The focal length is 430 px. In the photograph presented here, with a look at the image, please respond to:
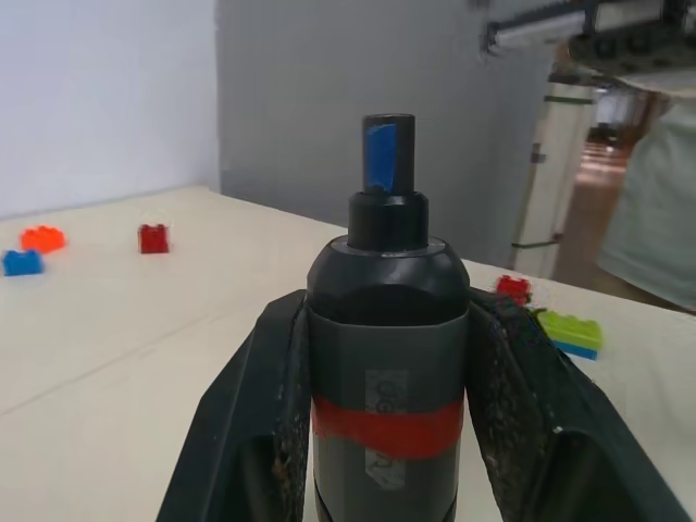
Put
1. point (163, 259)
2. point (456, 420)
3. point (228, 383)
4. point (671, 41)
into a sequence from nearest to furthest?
point (228, 383), point (456, 420), point (671, 41), point (163, 259)

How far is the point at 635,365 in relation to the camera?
34.5 cm

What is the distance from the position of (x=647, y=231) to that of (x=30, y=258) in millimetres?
1029

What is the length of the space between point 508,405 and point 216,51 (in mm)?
847

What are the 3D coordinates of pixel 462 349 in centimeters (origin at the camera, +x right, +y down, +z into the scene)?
(2.2, 1.7, 8.4)

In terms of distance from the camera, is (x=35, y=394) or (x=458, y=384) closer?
(x=458, y=384)

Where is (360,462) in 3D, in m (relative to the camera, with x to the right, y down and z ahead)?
(0.002, 0.040, 0.085)

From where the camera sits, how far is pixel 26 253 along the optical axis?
41.9cm

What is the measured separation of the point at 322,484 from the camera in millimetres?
95

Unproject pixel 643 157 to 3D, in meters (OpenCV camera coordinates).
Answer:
(0.605, -0.217, 0.870)

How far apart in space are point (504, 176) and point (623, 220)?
0.985ft

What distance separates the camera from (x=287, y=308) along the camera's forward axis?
87 millimetres

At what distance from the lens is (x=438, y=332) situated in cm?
7.8

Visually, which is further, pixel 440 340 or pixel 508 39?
pixel 508 39

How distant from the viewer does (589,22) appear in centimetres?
12.6

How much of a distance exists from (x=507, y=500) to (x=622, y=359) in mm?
350

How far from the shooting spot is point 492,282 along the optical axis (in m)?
0.505

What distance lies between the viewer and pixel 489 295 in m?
0.088

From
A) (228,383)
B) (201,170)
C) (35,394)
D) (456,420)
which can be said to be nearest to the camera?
(228,383)

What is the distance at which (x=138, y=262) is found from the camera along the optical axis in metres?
0.458

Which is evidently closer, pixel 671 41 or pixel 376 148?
pixel 376 148
